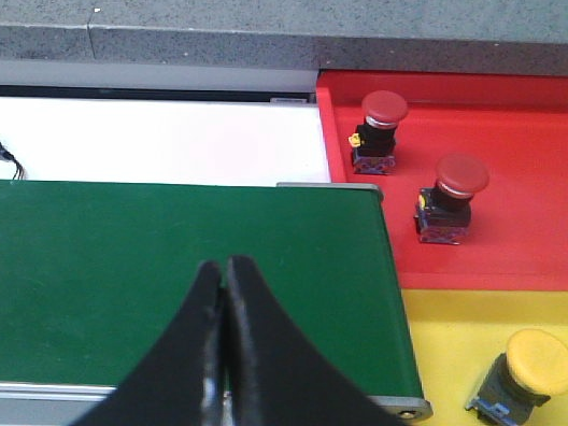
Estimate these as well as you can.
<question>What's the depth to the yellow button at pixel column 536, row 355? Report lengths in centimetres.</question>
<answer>about 29.9 cm</answer>
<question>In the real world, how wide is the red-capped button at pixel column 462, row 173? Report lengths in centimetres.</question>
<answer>about 3.7 cm</answer>
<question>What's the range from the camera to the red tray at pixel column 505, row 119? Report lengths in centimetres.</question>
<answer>about 54.3 cm</answer>
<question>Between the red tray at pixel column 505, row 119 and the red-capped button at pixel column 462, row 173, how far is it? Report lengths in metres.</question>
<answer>about 0.190 m</answer>
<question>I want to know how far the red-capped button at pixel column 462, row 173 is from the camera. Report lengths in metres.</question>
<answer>about 0.395 m</answer>
